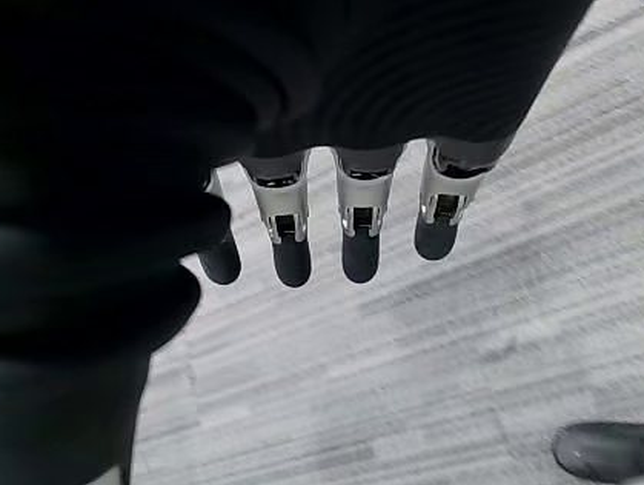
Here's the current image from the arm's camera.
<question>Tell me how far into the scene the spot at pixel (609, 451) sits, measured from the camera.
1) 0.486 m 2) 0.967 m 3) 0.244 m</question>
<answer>1</answer>
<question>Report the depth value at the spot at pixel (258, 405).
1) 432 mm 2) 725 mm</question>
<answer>2</answer>
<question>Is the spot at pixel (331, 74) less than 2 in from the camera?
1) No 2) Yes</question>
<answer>1</answer>
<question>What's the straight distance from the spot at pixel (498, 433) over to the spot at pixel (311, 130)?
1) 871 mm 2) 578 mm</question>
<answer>2</answer>
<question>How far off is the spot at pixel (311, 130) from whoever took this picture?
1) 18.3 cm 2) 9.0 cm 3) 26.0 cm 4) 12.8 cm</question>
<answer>2</answer>
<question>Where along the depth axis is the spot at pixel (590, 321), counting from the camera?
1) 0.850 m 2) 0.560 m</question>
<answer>2</answer>
